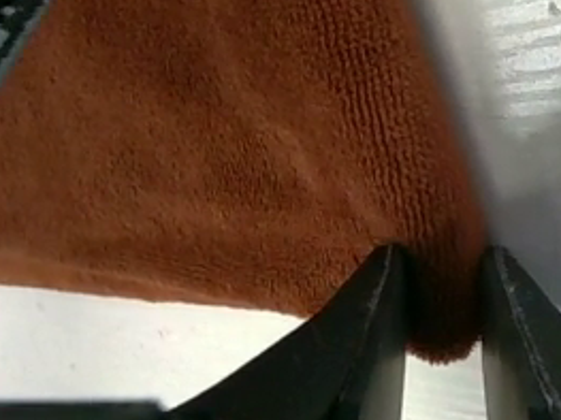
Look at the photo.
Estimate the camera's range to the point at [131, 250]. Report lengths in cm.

22.2 cm

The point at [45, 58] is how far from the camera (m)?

0.202 m

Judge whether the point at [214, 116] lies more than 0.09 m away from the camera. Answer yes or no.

yes

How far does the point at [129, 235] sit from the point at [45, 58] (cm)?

4.7 cm

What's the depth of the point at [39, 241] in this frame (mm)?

250 mm

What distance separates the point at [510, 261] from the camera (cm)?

13.0 cm

